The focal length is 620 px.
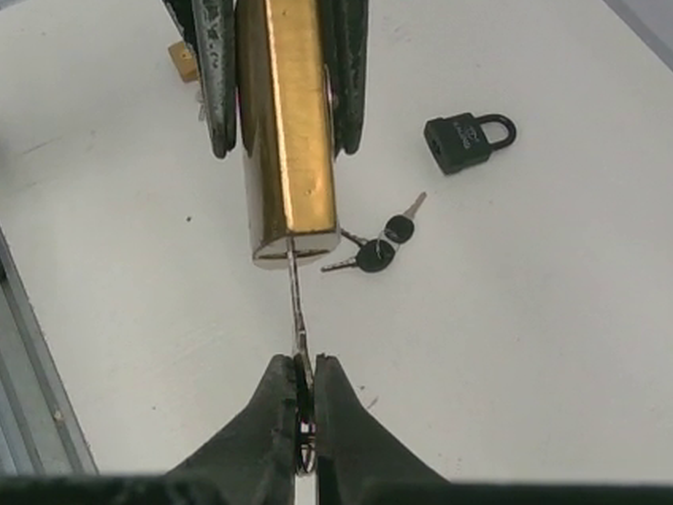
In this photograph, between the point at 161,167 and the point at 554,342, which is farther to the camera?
the point at 161,167

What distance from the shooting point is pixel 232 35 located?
0.410 ft

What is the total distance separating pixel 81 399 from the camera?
530 mm

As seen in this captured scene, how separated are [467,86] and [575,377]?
32.5 cm

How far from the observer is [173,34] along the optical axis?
710 millimetres

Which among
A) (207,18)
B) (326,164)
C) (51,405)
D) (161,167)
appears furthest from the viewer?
(161,167)

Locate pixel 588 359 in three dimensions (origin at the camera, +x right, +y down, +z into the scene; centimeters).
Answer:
(22.4, 9.6, 55.1)

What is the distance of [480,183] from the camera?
0.63 m

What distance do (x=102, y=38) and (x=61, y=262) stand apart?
11.00 inches

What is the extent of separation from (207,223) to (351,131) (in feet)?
1.60

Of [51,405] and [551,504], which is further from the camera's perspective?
[51,405]

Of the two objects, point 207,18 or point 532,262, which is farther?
point 532,262

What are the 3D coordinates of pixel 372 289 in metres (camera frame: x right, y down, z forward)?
(0.033, 0.035, 0.577)

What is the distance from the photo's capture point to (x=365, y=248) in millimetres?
585

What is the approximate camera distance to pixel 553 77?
686mm

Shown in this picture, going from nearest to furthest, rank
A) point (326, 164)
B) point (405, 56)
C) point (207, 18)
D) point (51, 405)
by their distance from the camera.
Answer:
point (326, 164) → point (207, 18) → point (51, 405) → point (405, 56)

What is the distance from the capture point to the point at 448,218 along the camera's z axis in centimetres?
61.0

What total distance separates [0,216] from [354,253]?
1.167ft

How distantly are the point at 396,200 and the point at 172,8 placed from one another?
47.6cm

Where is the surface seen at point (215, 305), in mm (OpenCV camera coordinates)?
(-113, 50, 569)

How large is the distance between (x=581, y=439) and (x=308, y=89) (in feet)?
1.66

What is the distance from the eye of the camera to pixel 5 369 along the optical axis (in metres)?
0.54

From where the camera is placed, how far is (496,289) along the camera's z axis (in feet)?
1.90
